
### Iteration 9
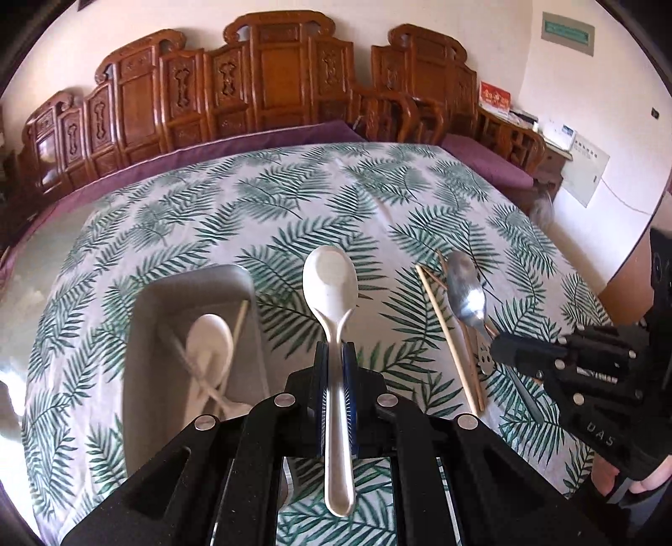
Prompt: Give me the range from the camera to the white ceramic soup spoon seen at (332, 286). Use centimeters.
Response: About 13.1 cm

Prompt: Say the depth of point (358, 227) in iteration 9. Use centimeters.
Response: About 35.1 cm


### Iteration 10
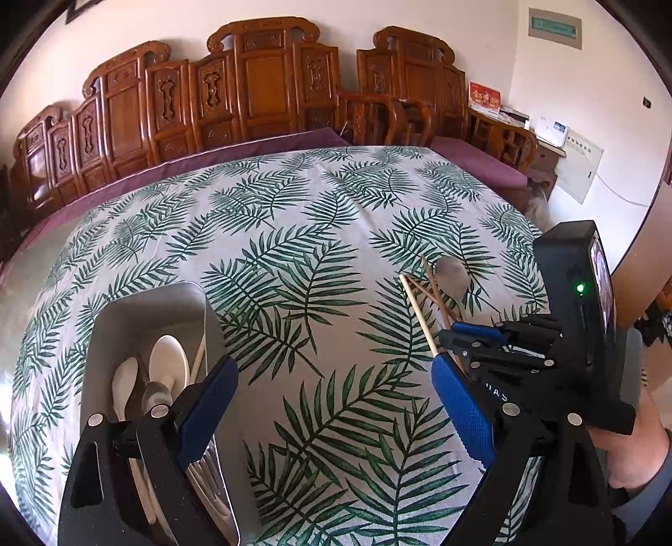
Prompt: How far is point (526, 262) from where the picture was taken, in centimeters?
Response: About 30.8 cm

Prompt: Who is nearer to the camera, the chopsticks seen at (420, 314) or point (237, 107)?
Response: The chopsticks seen at (420, 314)

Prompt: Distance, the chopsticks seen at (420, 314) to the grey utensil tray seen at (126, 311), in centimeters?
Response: About 27.9 cm


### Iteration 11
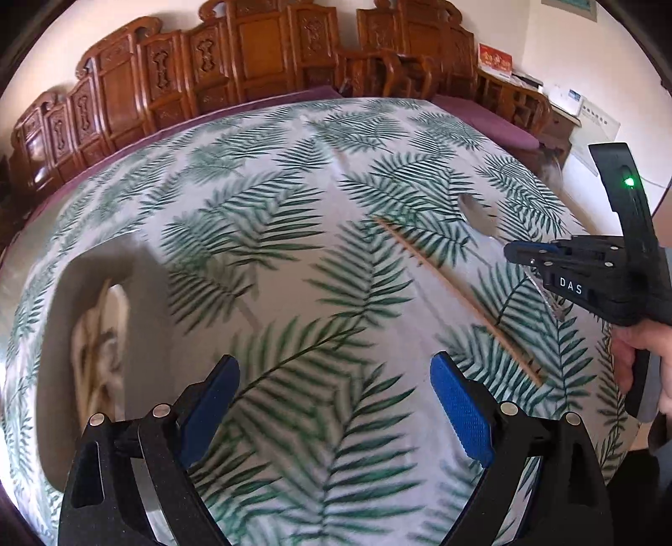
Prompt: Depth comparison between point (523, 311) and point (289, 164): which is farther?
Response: Point (289, 164)

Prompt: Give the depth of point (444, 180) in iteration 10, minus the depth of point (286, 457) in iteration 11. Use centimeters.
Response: 34.7 cm

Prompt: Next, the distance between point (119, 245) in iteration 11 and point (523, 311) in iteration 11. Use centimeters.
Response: About 35.3 cm

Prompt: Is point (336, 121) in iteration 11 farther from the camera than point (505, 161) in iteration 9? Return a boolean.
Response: False

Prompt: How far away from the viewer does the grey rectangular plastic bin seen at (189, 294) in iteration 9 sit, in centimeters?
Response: About 22.7 cm

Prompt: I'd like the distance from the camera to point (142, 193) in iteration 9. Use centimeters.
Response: About 42.2 cm

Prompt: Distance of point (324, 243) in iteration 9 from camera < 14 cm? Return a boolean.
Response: False

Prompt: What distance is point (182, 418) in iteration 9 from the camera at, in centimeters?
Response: About 17.4 cm

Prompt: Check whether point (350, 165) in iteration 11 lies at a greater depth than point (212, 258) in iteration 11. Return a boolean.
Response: True

